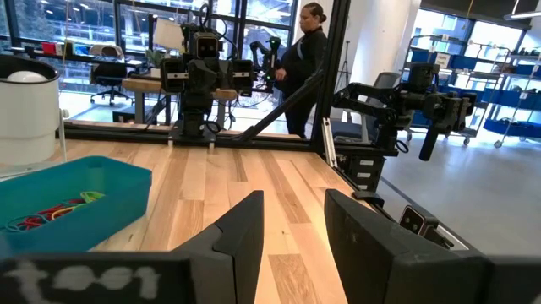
Prompt: Left or right of the claw is the teal bin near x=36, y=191?
Response: left

Prompt: Give the along-axis distance from the fingertip plane to the teal bin. No need to be exact.
Response: 9 inches

